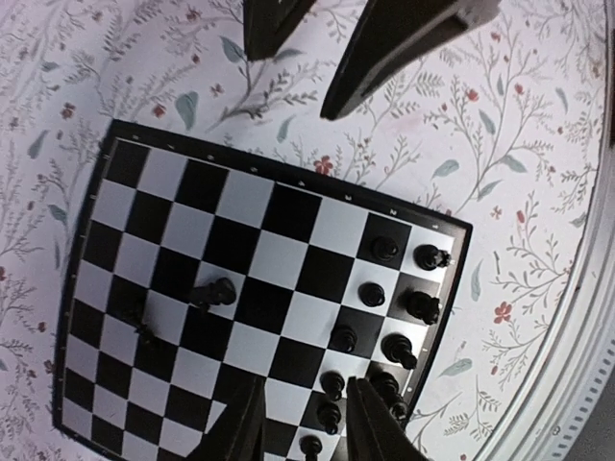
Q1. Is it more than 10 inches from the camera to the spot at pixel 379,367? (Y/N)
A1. N.

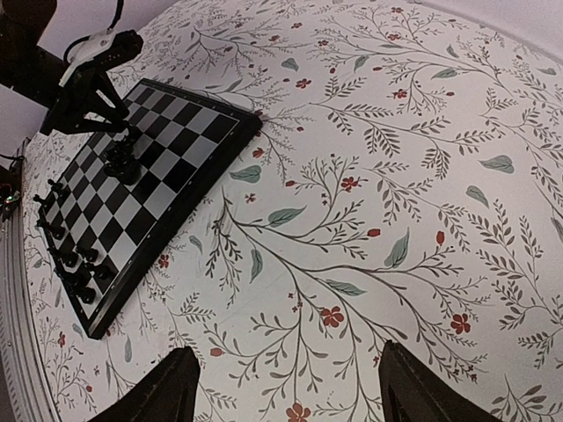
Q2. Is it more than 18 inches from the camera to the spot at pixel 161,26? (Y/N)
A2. Y.

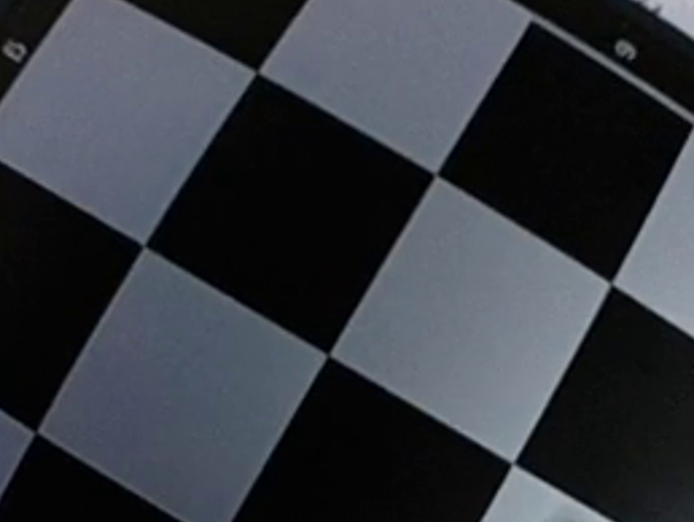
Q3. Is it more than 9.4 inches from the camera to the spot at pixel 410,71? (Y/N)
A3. N.

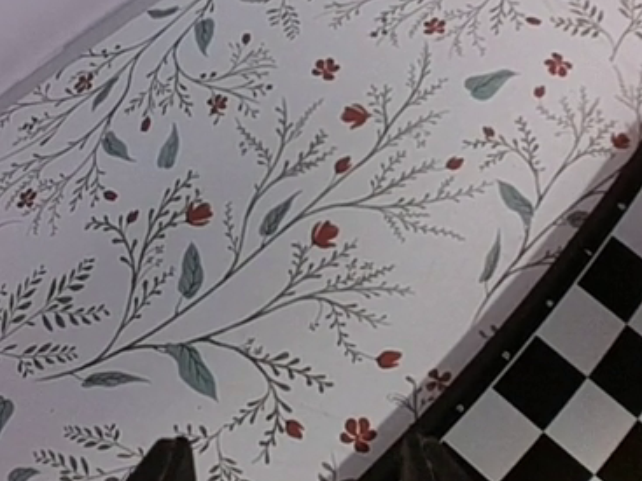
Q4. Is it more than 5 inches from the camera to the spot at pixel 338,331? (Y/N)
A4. Y.

